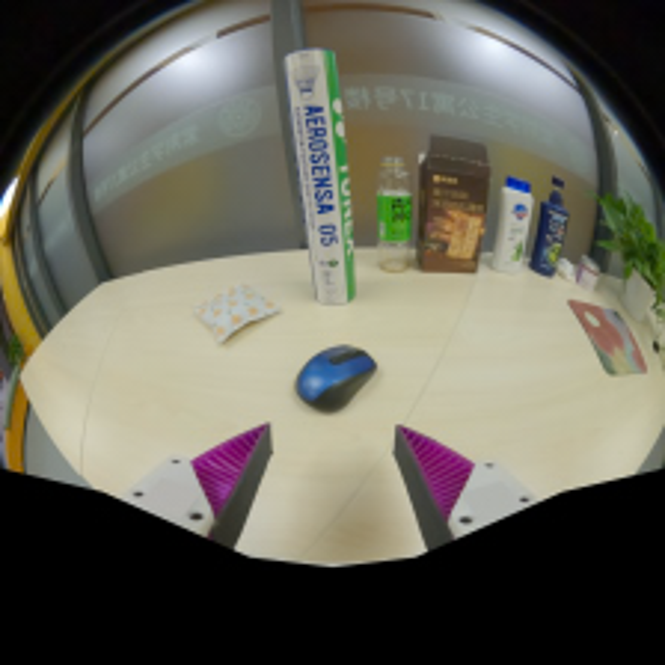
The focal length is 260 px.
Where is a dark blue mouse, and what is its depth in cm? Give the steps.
Location: (336, 375)
Edge pixels: (307, 401), (358, 351)
Apparent size = √((358 - 307)² + (401 - 351)²) = 71 px
Real size ≈ 7.5 cm
Distance = focal length × real size / apparent size = 260 × 7.5 / 71 = 27.5 cm
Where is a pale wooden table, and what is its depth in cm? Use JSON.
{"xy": [179, 372], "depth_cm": 31.6}
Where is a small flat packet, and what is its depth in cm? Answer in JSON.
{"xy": [238, 310], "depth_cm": 36.9}
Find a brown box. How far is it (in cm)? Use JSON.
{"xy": [452, 206], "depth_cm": 36.4}
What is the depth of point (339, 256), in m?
0.345
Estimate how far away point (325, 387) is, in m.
0.245
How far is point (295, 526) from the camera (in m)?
0.169
